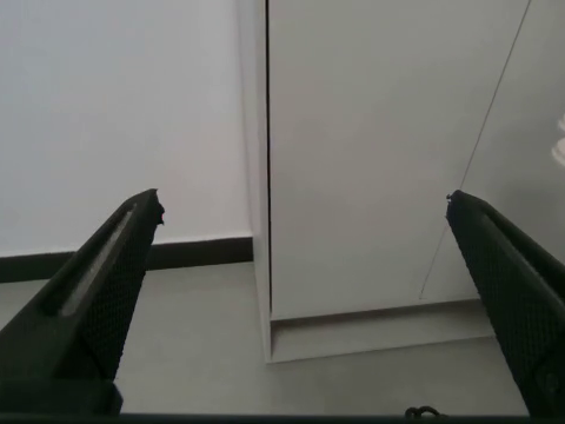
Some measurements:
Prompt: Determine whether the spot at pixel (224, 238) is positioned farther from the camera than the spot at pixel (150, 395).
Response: yes

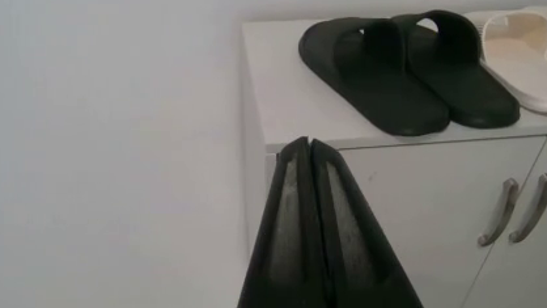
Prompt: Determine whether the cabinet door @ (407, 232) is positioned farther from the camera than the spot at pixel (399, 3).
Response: no

